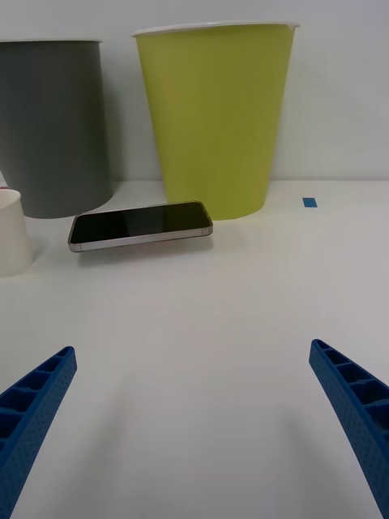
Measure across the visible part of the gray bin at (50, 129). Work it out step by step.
Actual span: about 23.0 cm
Opposite edges: (50, 41), (58, 217)
Apparent span = sqrt((58 - 50)^2 + (217 - 41)^2) = 176 px
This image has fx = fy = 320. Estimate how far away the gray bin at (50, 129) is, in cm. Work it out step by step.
Depth = focal length * actual span / apparent span = 320 * 23.0 / 176 = 41.8 cm
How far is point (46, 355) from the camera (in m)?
0.260
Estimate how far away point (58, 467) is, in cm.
18.7
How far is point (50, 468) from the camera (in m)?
0.187
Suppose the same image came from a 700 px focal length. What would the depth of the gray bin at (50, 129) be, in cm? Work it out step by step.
Depth = focal length * actual span / apparent span = 700 * 23.0 / 176 = 91.5 cm
